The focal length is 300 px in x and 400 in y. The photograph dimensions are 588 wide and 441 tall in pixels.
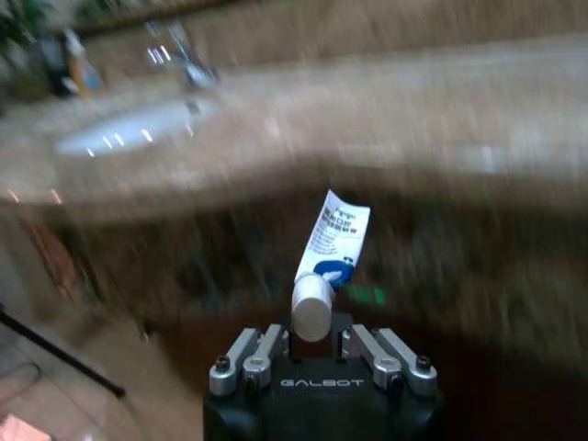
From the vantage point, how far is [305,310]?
0.619 ft
